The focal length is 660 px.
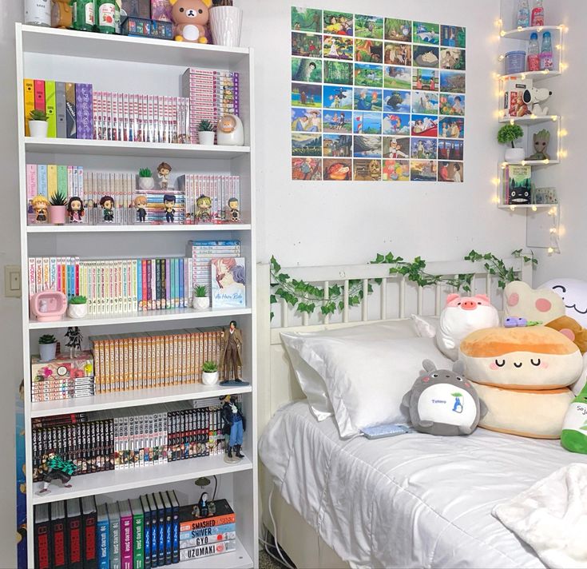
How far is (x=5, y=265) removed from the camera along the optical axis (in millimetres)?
2207

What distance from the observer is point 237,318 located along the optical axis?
240 cm

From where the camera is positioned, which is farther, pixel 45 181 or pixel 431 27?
pixel 431 27

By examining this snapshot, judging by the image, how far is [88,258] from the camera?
2271mm

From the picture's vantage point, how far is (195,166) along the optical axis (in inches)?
94.0

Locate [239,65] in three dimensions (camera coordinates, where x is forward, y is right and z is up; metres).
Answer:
(2.26, -0.19, 0.75)

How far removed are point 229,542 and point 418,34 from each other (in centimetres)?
211

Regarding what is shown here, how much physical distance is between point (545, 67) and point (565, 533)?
2.06m

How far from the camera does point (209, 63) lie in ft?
7.57

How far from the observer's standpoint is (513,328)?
6.84 ft

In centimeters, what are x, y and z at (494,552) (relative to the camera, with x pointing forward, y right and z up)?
(138, 42, -56)

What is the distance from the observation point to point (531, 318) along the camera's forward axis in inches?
89.3

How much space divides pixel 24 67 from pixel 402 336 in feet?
5.23

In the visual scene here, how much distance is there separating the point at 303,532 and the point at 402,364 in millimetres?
661

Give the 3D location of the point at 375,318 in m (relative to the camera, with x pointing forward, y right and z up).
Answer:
(2.75, 0.34, -0.14)

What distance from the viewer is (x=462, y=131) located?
283cm

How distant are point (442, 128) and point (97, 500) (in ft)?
6.57

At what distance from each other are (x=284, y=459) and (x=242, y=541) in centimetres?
39

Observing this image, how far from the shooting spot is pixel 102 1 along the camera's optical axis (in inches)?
79.5

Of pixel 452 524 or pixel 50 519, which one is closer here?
pixel 452 524

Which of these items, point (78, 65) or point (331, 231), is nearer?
point (78, 65)

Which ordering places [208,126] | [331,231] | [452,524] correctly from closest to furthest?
[452,524], [208,126], [331,231]

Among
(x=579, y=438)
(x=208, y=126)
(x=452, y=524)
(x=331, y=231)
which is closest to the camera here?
(x=452, y=524)
